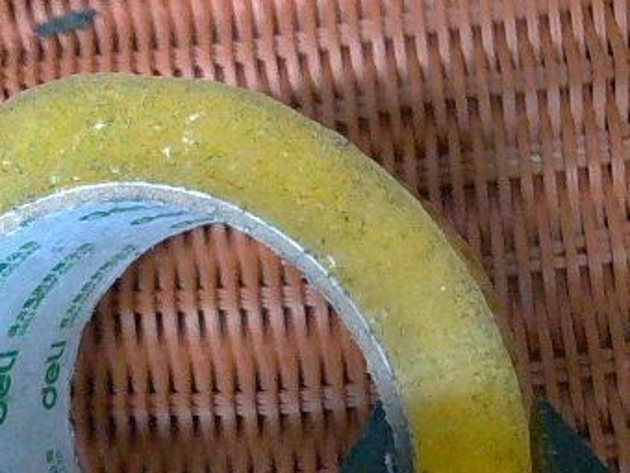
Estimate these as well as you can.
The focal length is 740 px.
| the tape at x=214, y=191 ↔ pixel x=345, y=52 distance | 9.3 cm |
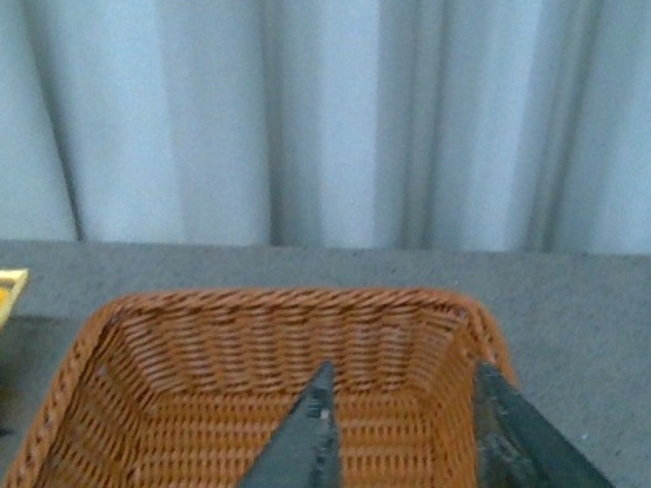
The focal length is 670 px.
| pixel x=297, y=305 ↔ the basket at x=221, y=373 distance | 6.7 cm |
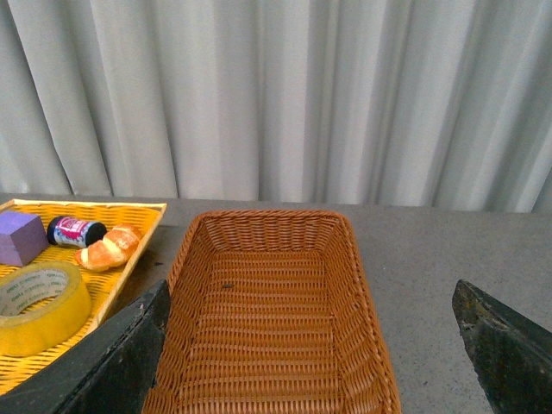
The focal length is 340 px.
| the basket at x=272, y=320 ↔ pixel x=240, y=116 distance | 38.1 cm |
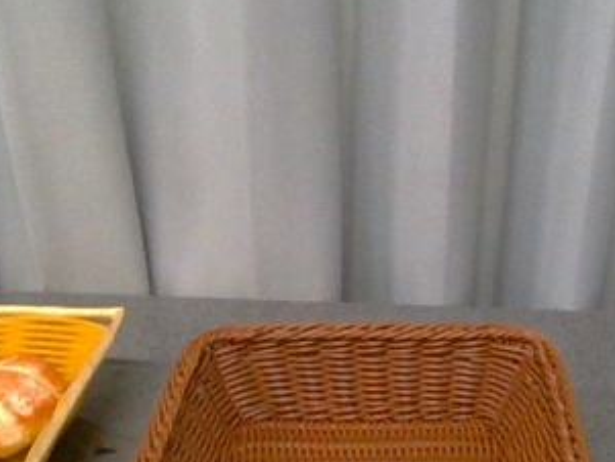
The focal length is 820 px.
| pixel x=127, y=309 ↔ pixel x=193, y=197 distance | 11.8 cm |
